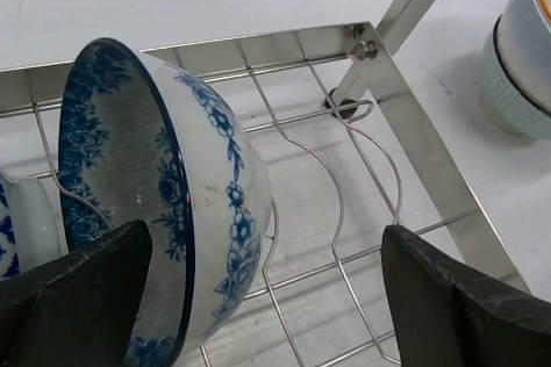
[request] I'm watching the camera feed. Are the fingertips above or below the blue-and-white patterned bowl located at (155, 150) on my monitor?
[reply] below
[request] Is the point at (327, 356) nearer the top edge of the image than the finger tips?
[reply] nope
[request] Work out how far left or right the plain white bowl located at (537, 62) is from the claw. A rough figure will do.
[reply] right: 168 millimeters
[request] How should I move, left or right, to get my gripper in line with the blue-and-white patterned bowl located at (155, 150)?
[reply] left
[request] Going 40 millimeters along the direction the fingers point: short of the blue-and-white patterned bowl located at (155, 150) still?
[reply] yep
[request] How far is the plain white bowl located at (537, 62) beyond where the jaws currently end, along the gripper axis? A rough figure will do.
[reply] 161 millimeters
